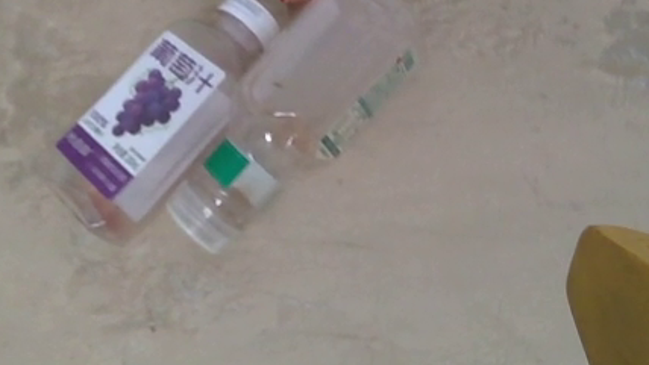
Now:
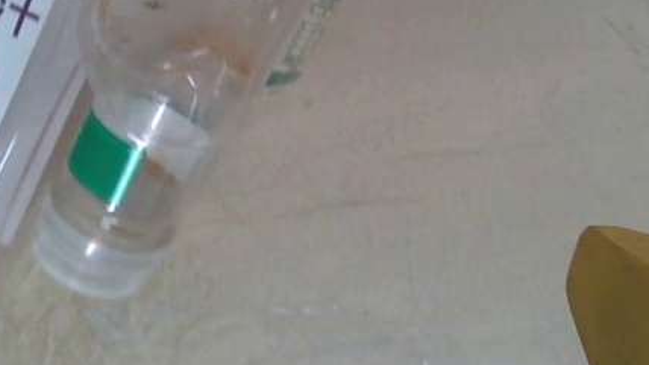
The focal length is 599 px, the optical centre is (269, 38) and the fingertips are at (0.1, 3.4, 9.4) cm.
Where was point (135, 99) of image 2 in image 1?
[254, 132]
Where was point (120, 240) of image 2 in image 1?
[222, 214]
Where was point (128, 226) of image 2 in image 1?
[228, 207]
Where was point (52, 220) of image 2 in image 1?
[186, 192]
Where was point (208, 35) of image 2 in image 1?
[301, 107]
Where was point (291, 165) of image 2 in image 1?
[320, 214]
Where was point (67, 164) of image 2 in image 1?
[203, 164]
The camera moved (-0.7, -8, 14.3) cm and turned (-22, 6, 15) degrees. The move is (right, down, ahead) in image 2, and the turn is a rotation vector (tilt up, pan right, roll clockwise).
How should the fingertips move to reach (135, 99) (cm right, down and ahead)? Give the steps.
In image 1: (254, 132)
Lens distortion: small
Corrected for the turn = (254, 132) rotated by (22, -6, -15) degrees = (185, -90)
Parallax in y = -90 - 99 = -189 px
Pixels from centre = -90 - 38 = -128 px
Depth = (focal length * move down - pixels from centre * move ahead) / parallax = (599 * (-8) - (-128) * 14.3) / (-189) = (-4792 - (-1830.4)) / (-189) = -2961.6 / (-189) = 15.7 cm
Right of the camera = (x - centre x) * depth / focal length = (135 - 269) * 15.7 / 599 = -3.5 cm
Down from the camera = (y - centre y) * depth / focal length = (99 - 38) * 15.7 / 599 = 1.6 cm
Offset = (right, down, depth) - fingertips = (-3.5, 1.6, 15.7) - (0.1, 3.4, 9.4) = (-3.6, -1.8, 6.3) cm
Between the fingers? no
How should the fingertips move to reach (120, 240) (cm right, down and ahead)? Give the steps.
In image 1: (222, 214)
Lens distortion: small
Corrected for the turn = (222, 214) rotated by (22, -6, -15) degrees = (178, -4)
Parallax in y = -4 - 240 = -244 px
Pixels from centre = -4 - 38 = -42 px
Depth = (focal length * move down - pixels from centre * move ahead) / parallax = (599 * (-8) - (-42) * 14.3) / (-244) = (-4792 - (-600.6)) / (-244) = -4191.4 / (-244) = 17.2 cm
Right of the camera = (x - centre x) * depth / focal length = (120 - 269) * 17.2 / 599 = -4.3 cm
Down from the camera = (y - centre y) * depth / focal length = (240 - 38) * 17.2 / 599 = 5.8 cm
Offset = (right, down, depth) - fingertips = (-4.3, 5.8, 17.2) - (0.1, 3.4, 9.4) = (-4.4, 2.4, 7.8) cm
Between the fingers? no
